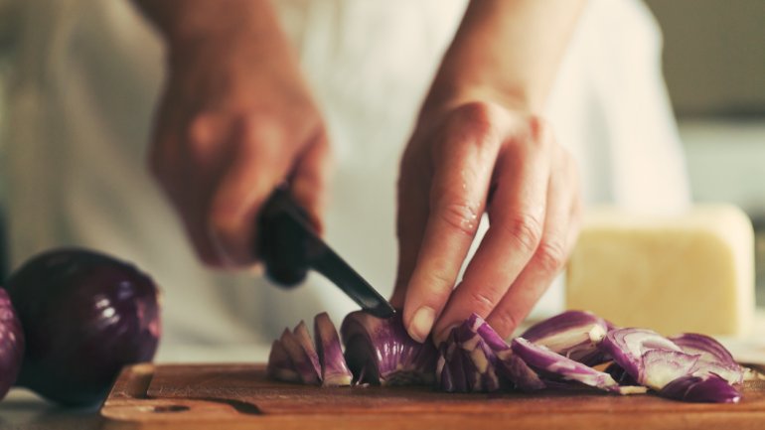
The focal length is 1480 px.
Question: dist the block of cheese located at (x=666, y=270) to the red onion located at (x=81, y=323)? Round it.
Answer: 39 cm

Question: What's the distance from my viewpoint to the block of cheese? Round it.
Answer: 91 cm

Question: The spot at (x=40, y=171) is it farther from camera than the red onion located at (x=81, y=323)? Write 1 for yes and 0 for no.
Answer: 1

